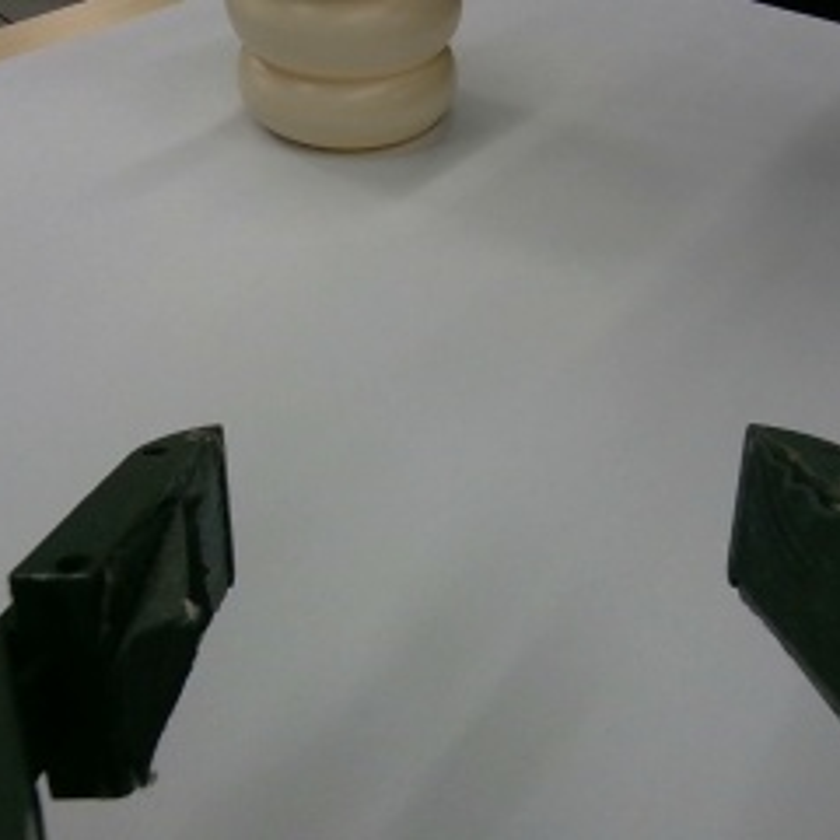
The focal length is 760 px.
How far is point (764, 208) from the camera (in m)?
0.336
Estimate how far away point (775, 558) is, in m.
0.093
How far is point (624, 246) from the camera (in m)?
0.310
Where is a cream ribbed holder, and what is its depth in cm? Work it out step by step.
Position in the image: (344, 61)
Edge pixels: (239, 75), (453, 75)
Size in the image = 453 - 239 = 214 px
Actual size: about 9.6 cm
Distance from the camera = focal length * actual size / size in the image = 760 * 9.6 / 214 = 34.1 cm
